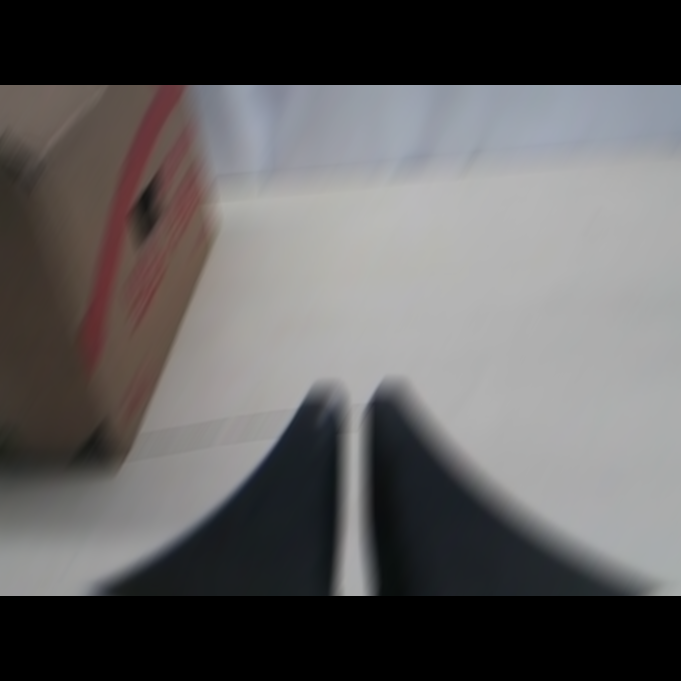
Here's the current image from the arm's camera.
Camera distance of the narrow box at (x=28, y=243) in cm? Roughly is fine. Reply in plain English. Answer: Depth: 31 cm.
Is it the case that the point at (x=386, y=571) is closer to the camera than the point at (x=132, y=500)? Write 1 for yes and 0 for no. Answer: 1
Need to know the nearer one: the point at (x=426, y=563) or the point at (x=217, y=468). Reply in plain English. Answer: The point at (x=426, y=563) is the nearer one.
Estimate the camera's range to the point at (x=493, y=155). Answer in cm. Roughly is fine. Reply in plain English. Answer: 66 cm, roughly.
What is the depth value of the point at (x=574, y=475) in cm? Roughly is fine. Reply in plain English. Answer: The point at (x=574, y=475) sits about 36 cm away.
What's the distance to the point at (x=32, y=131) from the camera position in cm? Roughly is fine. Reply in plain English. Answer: It's roughly 30 cm from the lens.
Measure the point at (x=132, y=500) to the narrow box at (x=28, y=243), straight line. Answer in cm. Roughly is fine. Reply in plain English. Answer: Around 15 cm.
